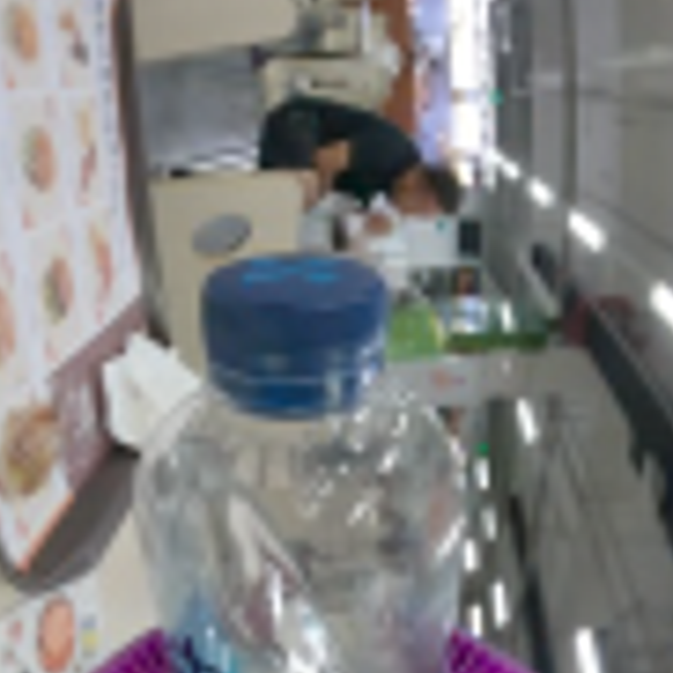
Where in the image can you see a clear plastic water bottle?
(299, 580)

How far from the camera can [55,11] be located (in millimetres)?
370

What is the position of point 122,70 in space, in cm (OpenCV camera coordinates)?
(-17.2, -22.0, 47.6)

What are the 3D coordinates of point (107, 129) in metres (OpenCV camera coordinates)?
(-0.174, -0.162, 0.458)

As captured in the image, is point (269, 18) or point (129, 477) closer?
point (129, 477)

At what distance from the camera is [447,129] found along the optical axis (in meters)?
7.597

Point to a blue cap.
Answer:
(292, 314)

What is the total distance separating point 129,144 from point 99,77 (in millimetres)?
69

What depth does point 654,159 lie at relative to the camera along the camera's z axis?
4701 mm

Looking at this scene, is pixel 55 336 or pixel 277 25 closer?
pixel 55 336

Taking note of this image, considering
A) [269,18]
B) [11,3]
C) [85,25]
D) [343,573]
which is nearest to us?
[343,573]

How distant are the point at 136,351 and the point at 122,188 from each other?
0.131 meters

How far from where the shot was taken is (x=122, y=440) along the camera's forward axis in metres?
0.469

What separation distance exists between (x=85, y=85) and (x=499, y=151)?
7.768 meters

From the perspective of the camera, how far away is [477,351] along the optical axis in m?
7.270

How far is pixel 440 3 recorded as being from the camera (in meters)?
6.930

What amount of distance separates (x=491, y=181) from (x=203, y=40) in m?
7.548

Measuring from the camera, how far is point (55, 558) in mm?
359

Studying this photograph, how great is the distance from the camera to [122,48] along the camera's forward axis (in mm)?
466
